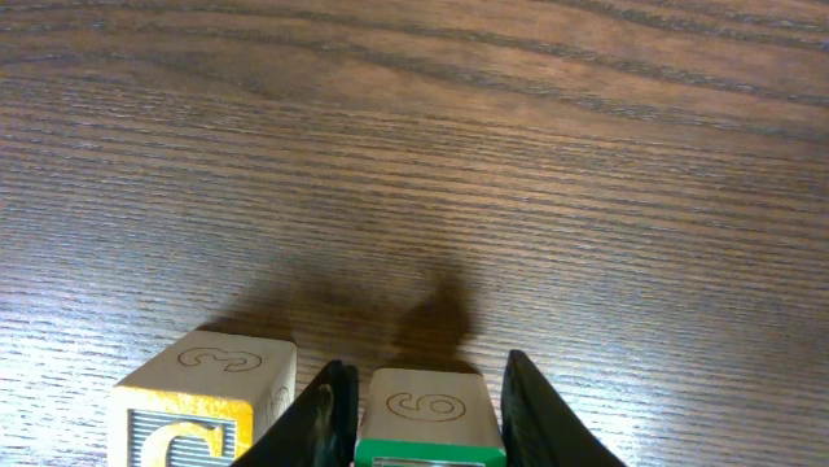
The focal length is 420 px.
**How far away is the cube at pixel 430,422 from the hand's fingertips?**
~0.011 m

